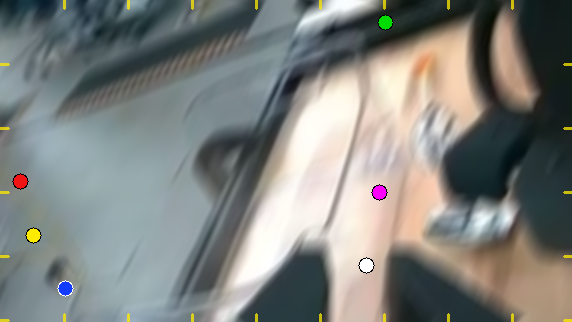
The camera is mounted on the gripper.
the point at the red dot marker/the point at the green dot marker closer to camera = the point at the green dot marker
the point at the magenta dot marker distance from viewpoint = 54 centimeters
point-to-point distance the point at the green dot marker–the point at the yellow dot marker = 272 centimeters
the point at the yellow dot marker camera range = 311 centimeters
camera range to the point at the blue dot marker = 260 centimeters
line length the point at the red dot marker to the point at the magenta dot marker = 353 centimeters
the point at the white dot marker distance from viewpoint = 49 centimeters
